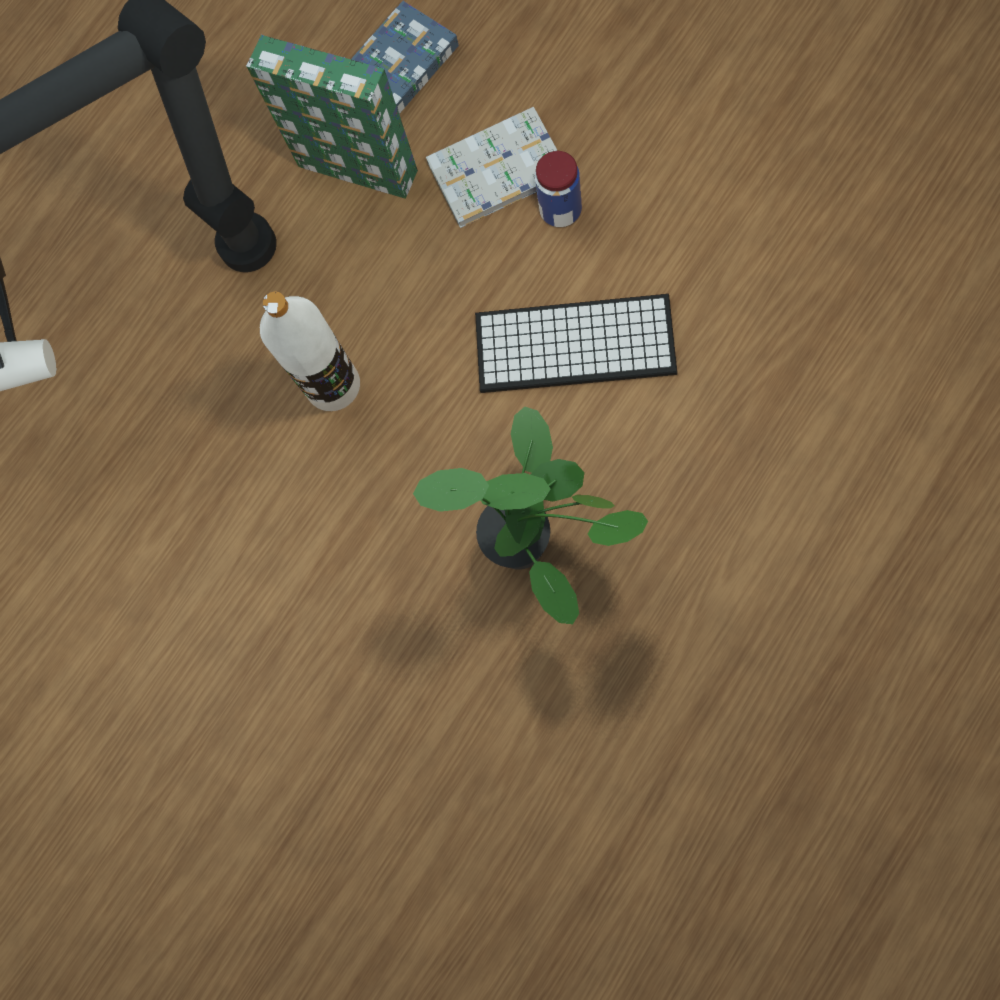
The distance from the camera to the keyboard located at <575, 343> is 6 feet.
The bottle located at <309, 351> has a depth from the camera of 5 feet.
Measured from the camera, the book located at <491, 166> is 6 feet away.
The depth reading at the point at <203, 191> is 5 feet.
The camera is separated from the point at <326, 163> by 6 feet.
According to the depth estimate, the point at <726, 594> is 5 feet from the camera.
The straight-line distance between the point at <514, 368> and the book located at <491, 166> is 1 foot.
